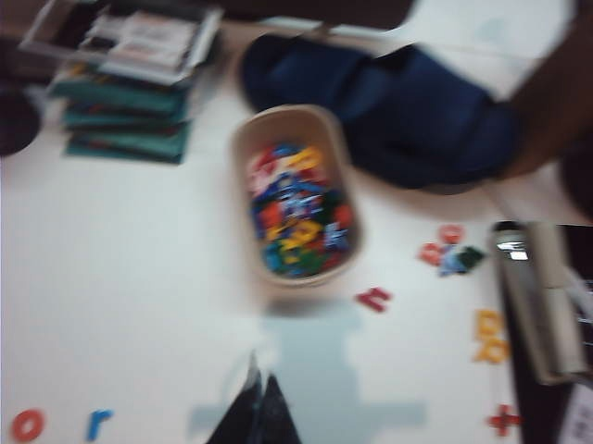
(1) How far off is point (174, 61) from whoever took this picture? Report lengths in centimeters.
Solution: 43.9 centimeters.
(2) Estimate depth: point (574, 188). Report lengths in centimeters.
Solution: 49.8 centimeters.
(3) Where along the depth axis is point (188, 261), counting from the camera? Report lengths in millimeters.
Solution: 430 millimeters.
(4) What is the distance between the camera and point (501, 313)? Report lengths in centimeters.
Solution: 43.8 centimeters.
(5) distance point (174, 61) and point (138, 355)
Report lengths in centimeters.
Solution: 29.4 centimeters.
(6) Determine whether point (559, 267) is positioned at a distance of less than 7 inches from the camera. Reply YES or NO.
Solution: NO.
